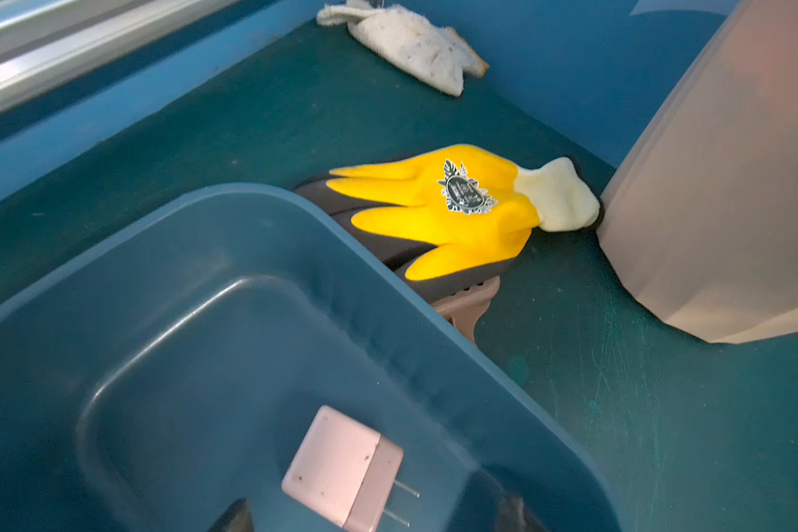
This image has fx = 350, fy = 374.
How far are the pincers' tips from the blue bin at pixel <41, 298>? [inches]
Answer: 5.6
am I lined up on the pink plug at pixel <342, 473> to within 1.2 inches
Reply YES or NO.
Answer: NO
How much further along its pointing direction must the tool tip go to reach the level of the pink plug at pixel <342, 473>? [inches]
Answer: 1.9
